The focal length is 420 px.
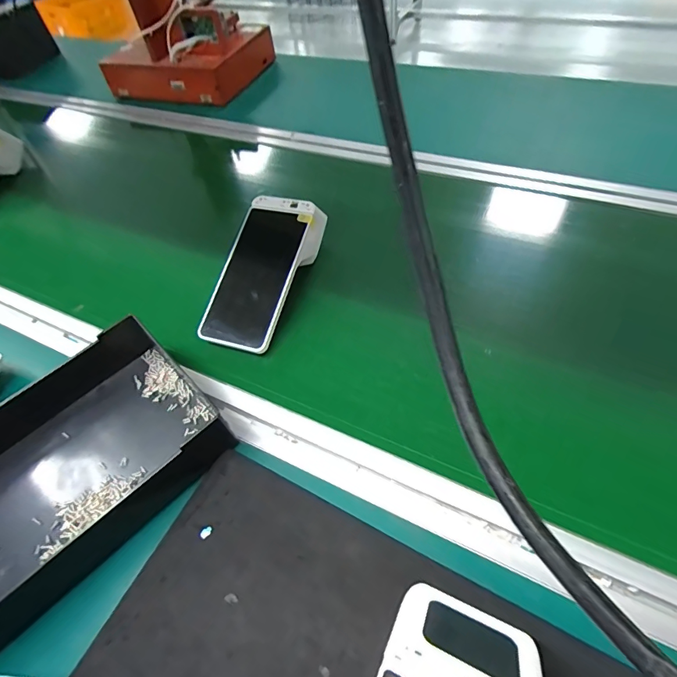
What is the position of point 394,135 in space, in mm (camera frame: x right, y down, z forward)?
(14, -53, 108)

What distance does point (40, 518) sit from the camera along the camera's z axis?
34.2 centimetres

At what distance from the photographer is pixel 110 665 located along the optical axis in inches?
10.94

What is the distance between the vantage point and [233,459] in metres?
0.356

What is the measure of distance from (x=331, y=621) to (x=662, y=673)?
0.807ft

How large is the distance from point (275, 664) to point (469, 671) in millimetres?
133

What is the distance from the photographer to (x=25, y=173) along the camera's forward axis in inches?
30.27

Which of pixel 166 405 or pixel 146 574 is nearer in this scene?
pixel 146 574

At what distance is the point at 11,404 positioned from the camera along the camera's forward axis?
374mm

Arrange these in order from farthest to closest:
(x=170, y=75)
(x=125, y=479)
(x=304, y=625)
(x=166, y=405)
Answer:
(x=170, y=75) > (x=166, y=405) > (x=125, y=479) > (x=304, y=625)

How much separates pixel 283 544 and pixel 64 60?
134.9 cm

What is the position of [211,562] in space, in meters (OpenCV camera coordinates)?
(-0.095, 0.168, 0.312)

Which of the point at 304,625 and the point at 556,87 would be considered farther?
the point at 556,87

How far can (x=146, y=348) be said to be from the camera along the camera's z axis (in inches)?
16.96

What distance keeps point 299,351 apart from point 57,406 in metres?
0.238

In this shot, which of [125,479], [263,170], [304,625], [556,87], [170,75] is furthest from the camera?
[556,87]

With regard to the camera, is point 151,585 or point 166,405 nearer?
point 151,585

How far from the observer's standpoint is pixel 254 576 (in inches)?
11.94

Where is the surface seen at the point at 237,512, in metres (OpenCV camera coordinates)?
(-0.080, 0.137, 0.329)

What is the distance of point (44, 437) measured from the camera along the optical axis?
39.6 centimetres

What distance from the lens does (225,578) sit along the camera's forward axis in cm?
30.4

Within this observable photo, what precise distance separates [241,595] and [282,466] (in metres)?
0.100

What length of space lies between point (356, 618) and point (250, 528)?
0.099 meters
